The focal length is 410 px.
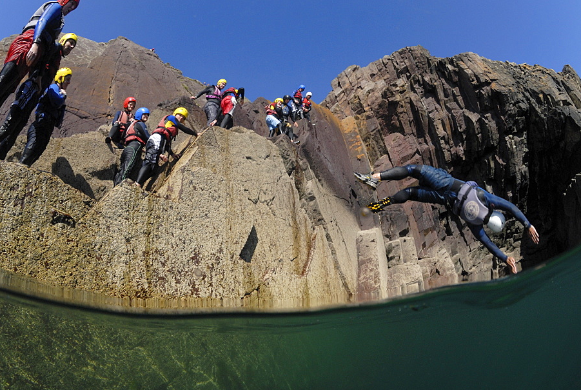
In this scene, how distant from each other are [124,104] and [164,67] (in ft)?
32.6

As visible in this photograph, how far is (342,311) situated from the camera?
883 centimetres

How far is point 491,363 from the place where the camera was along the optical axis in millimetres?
13333

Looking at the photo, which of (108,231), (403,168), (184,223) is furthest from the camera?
(403,168)

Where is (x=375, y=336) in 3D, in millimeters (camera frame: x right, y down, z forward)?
(2328, 3886, 11185)

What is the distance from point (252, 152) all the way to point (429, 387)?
34.4 feet

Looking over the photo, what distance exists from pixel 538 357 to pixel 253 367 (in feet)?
37.0

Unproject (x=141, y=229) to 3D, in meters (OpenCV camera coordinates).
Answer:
(-2.00, 0.46, 5.42)

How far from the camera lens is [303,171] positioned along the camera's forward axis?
10391mm

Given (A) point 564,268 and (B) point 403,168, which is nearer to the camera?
(B) point 403,168

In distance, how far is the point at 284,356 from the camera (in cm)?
935

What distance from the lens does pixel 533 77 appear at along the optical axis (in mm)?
16685

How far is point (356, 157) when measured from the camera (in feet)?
51.7

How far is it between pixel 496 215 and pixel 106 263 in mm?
5910

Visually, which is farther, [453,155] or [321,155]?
[453,155]

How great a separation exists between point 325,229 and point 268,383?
3404mm

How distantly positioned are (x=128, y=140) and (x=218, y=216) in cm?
286

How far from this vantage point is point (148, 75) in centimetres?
1647

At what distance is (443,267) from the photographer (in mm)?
12573

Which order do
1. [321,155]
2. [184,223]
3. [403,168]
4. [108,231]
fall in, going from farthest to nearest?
[321,155] > [403,168] > [184,223] > [108,231]

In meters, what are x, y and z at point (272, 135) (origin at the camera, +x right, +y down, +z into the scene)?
(-0.60, -1.99, 13.49)

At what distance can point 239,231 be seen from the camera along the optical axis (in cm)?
688

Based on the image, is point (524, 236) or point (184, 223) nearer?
point (184, 223)
